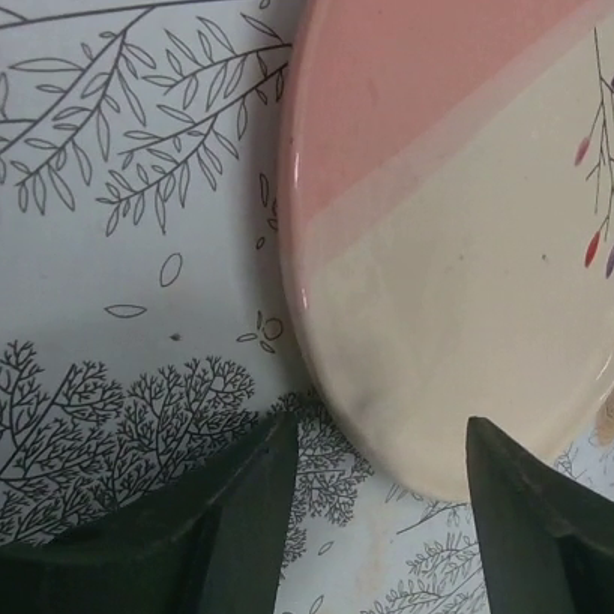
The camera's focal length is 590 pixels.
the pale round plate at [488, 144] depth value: 0.175 meters.
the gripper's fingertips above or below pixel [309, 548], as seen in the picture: Above.
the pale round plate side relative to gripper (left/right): Right.
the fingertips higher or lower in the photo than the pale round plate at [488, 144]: Lower.
